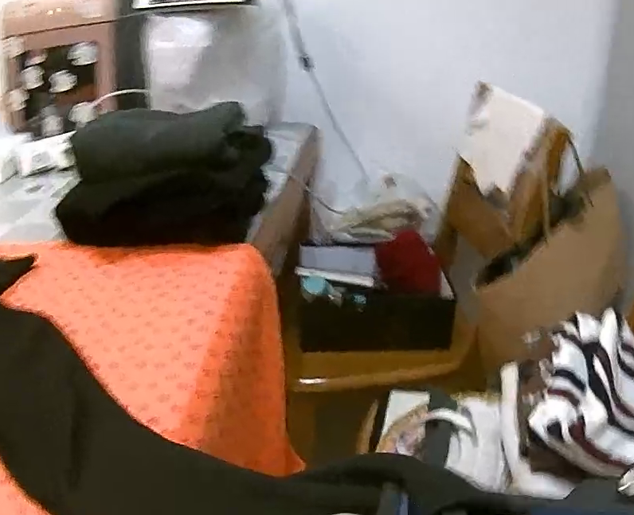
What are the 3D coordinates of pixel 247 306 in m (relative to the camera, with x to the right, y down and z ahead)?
(-0.077, 0.052, 0.651)

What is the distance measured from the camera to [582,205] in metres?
0.988

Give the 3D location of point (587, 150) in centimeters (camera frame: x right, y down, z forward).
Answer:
(68.7, -29.5, 141.4)

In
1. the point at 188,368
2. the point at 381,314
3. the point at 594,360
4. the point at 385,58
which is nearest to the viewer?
the point at 188,368

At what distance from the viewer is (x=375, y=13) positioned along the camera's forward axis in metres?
1.318

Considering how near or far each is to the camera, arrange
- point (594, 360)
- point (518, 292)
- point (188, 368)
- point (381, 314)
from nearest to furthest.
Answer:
point (188, 368), point (594, 360), point (518, 292), point (381, 314)

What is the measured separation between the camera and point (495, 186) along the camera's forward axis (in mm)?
1222

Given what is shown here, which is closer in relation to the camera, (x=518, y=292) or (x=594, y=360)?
(x=594, y=360)

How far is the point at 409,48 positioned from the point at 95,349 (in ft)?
3.524

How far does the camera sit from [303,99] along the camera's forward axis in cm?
140.1

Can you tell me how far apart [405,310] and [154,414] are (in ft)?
2.398

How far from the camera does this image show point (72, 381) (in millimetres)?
478

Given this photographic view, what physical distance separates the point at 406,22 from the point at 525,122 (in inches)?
15.94

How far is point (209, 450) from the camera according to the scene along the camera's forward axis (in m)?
0.473

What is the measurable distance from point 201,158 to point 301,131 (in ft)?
2.114

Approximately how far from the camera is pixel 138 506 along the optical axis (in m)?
0.358

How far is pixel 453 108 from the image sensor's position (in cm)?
139.9

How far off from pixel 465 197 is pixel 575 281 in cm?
40.4

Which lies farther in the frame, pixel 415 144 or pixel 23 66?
pixel 415 144

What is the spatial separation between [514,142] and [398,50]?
1.259 ft

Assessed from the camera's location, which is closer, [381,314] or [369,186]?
[381,314]

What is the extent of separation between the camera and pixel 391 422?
96.4cm

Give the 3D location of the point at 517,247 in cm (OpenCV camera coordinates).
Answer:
(34.0, -2.0, 97.8)
